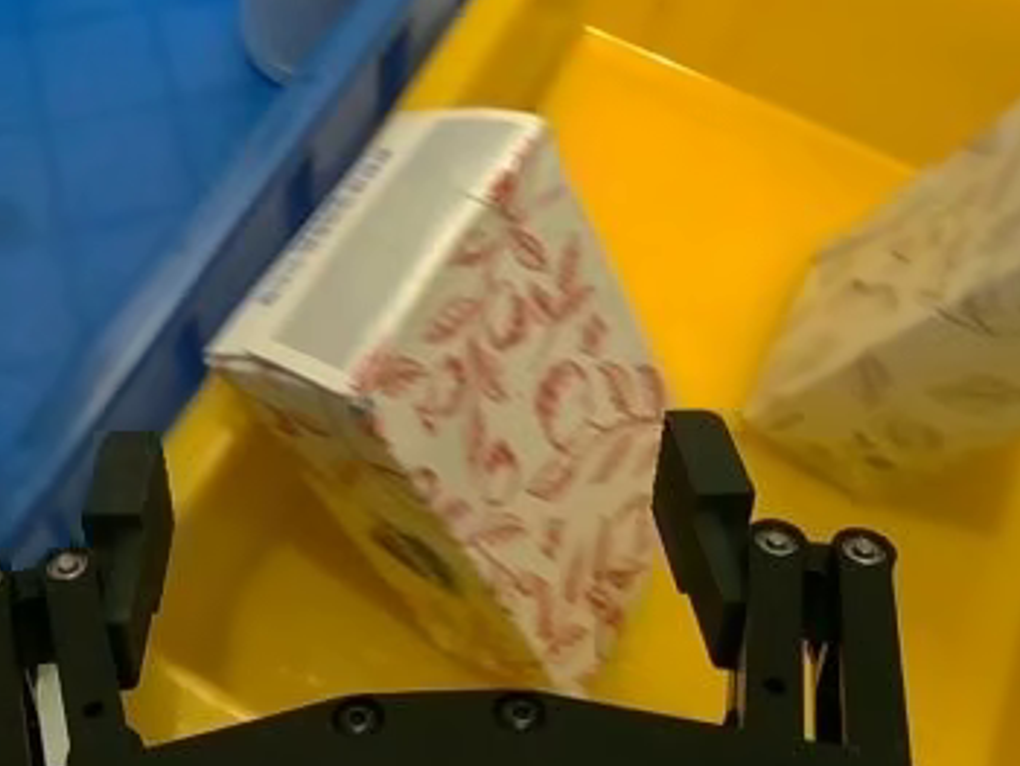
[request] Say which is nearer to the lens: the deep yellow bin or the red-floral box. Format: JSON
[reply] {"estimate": "red-floral box"}
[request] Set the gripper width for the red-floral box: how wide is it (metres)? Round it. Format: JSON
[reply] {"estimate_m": 0.07}
